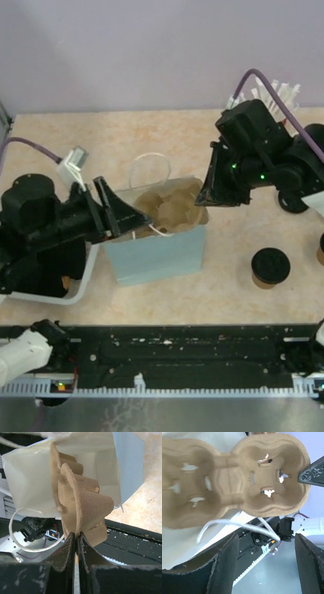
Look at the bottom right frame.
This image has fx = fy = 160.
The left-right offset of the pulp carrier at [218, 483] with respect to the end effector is 5.8 cm left.
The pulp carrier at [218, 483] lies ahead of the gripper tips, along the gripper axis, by 7.3 cm.
